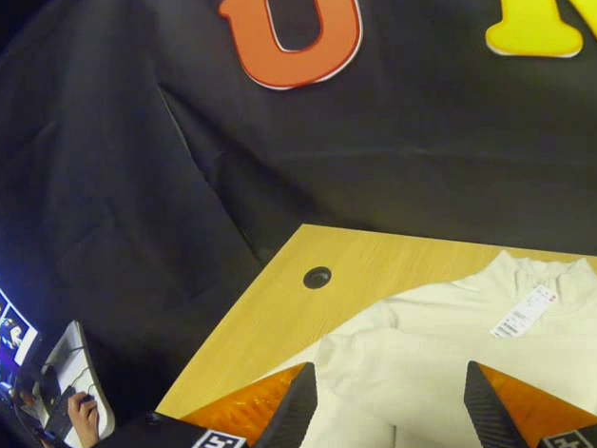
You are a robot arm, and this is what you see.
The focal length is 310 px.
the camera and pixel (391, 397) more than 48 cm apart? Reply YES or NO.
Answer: NO
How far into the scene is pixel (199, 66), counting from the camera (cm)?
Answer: Approx. 59.5 cm
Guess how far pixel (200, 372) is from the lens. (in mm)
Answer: Approx. 479 mm
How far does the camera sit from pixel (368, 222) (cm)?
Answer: Approx. 62.2 cm
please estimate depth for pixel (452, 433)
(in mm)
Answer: Approx. 230 mm
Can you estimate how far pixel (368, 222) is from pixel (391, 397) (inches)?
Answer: Approx. 15.9 in
